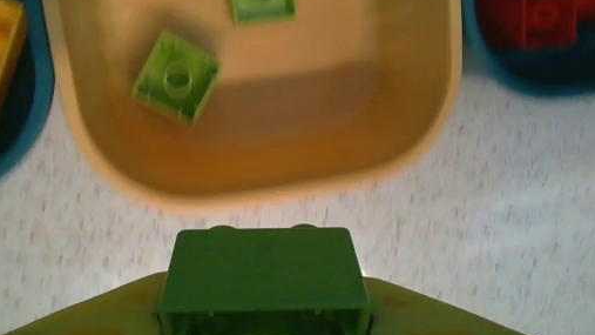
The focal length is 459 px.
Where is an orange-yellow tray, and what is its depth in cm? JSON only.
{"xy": [401, 134], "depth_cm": 21.0}
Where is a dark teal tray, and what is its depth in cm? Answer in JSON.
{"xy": [2, 164], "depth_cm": 16.3}
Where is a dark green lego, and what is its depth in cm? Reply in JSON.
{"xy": [263, 277], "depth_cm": 7.4}
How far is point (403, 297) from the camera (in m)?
0.079
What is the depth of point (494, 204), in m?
0.288
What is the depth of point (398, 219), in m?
0.275
